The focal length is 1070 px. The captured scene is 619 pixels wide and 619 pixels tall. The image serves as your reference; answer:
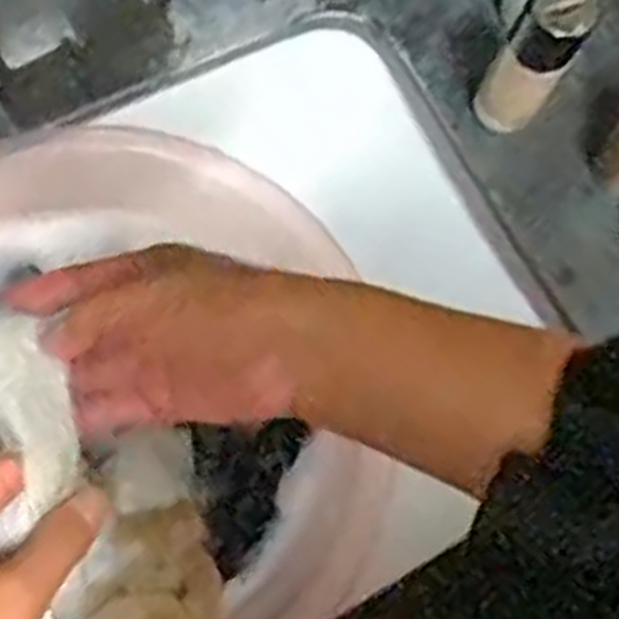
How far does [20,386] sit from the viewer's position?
44.9 centimetres

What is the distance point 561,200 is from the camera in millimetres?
597

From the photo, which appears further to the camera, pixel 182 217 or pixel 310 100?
pixel 310 100

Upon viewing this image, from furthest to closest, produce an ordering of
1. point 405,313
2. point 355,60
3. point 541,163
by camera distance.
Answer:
point 355,60
point 541,163
point 405,313

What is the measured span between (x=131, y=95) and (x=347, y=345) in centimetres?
25.7

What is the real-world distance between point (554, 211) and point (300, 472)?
20.2cm

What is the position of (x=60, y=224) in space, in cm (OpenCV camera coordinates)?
(-14.5, -4.9, 61.1)

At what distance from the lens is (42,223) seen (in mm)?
610

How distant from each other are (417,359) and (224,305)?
3.15 inches

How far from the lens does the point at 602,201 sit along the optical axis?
59.7cm

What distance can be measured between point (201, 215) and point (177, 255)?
0.146 meters

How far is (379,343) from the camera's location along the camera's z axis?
1.412ft

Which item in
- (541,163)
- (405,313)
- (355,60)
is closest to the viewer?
(405,313)

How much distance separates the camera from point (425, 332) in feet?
1.410

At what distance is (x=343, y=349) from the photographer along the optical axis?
1.420 feet

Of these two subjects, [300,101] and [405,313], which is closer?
[405,313]

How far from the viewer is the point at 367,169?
0.732m

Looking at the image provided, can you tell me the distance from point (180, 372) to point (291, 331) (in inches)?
2.07

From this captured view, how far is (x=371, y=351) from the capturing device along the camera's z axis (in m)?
0.431

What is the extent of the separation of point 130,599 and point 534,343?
10.68 inches

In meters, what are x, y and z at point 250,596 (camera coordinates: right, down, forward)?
(-0.034, 0.161, 0.612)

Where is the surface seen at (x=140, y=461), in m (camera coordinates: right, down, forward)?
(-0.094, 0.085, 0.597)

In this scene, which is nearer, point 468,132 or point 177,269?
point 177,269
